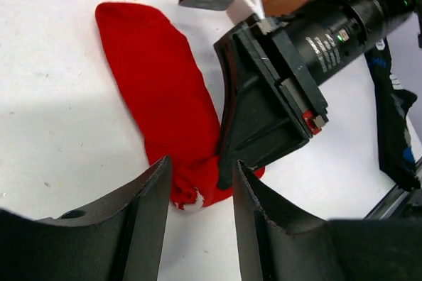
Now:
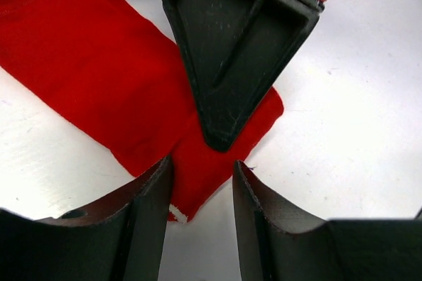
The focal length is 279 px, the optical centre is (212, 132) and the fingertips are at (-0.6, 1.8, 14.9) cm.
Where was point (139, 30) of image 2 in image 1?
[193, 76]
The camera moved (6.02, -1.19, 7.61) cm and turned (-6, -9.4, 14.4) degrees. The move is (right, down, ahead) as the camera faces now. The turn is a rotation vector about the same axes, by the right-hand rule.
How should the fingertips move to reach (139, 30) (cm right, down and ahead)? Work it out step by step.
In image 1: (193, 76)
Lens distortion: small
With the camera's turn undone = (193, 76) rotated by (6, 9.4, -14.4) degrees = (221, 46)
Disparity in x = 221 - 139 = 82 px
Pixels from centre = 221 - 212 = 9 px
Depth = (focal length × move right - pixels from centre × move ahead) / disparity = (279 × 6.02 - 9 × 7.61) / 82 = (1679.58 - 68.49) / 82 = 1611.09 / 82 = 19.6 cm
Right of the camera = (x - centre x) × depth / focal length = (139 - 212) × 19.6 / 279 = -5.1 cm
Down from the camera = (y - centre y) × depth / focal length = (30 - 132) × 19.6 / 279 = -7.2 cm
Offset = (right, down, depth) - fingertips = (-5.1, -7.2, 19.6) - (-0.6, 1.8, 14.9) = (-4.5, -9.0, 4.7) cm
If I closed now, would that point be between the fingertips? no
